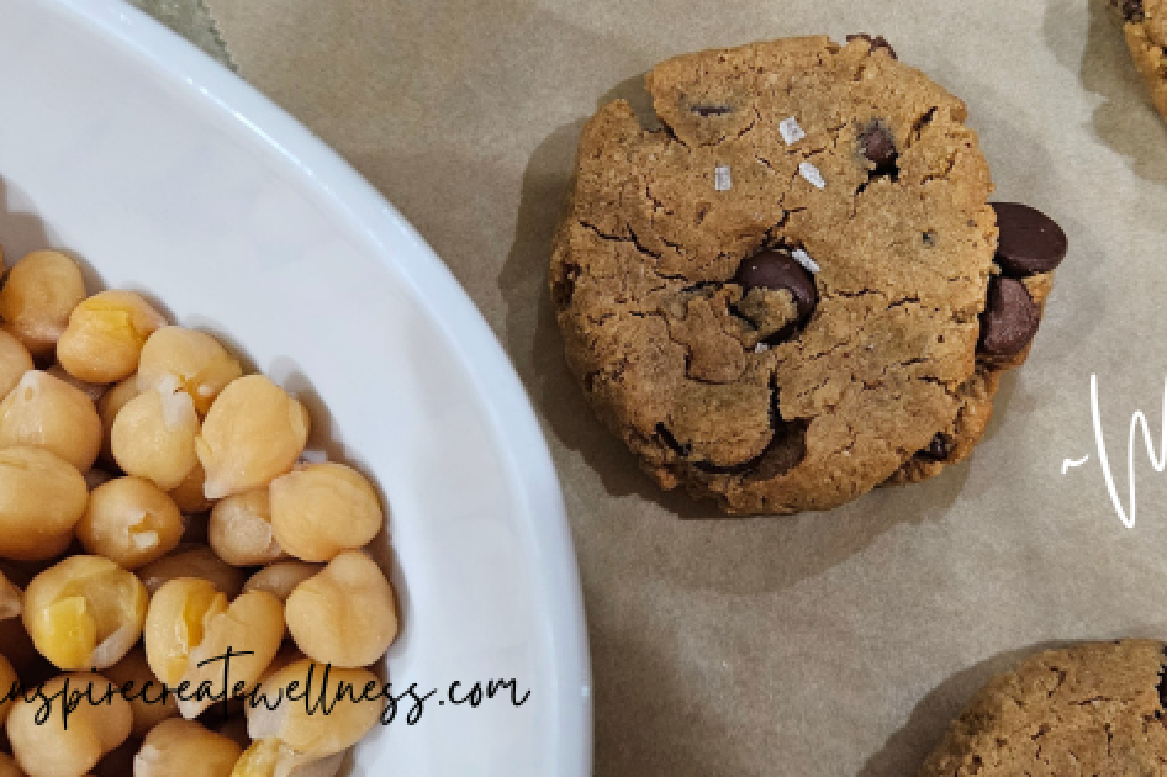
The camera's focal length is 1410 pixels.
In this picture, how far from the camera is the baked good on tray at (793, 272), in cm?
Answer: About 17.4cm
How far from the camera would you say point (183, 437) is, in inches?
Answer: About 5.3in
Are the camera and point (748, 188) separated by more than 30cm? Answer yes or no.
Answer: No
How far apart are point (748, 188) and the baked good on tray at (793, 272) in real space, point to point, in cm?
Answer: About 1.3cm
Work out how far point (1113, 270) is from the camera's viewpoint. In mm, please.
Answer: About 194mm
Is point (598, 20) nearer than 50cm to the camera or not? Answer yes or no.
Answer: Yes
